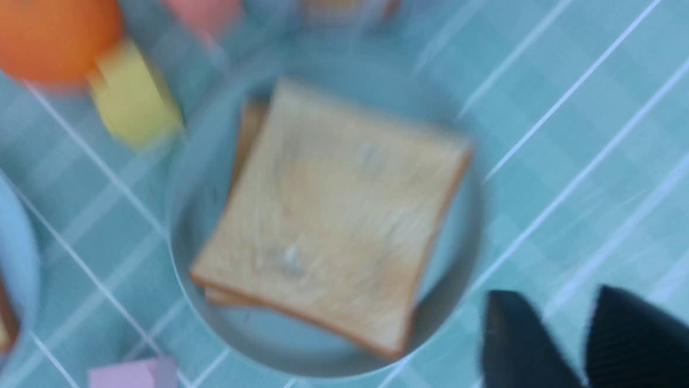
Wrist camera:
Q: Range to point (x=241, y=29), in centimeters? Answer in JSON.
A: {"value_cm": 33.1}
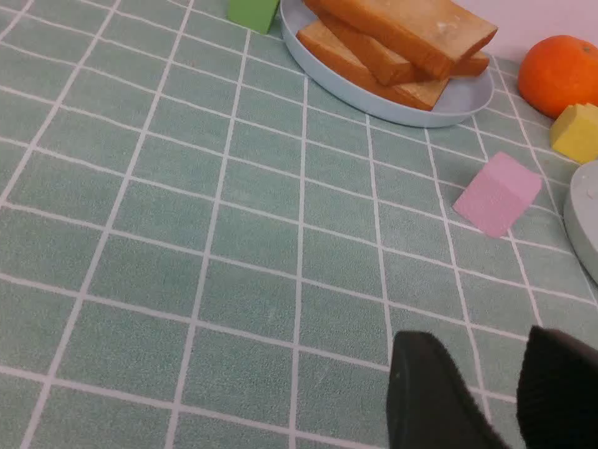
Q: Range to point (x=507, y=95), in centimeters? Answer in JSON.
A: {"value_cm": 52.4}
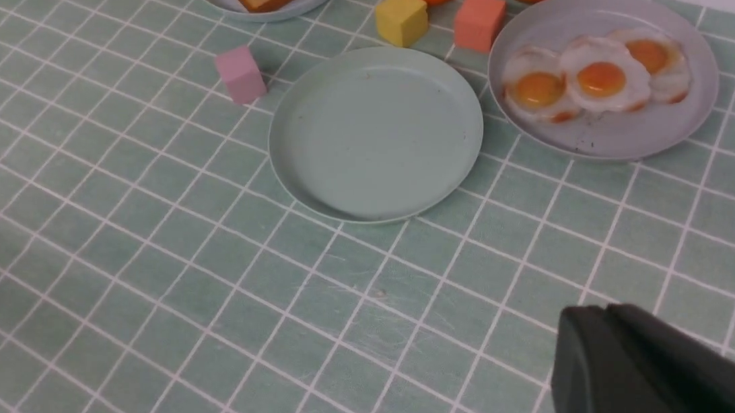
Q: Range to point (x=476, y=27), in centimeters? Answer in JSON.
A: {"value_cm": 55.7}
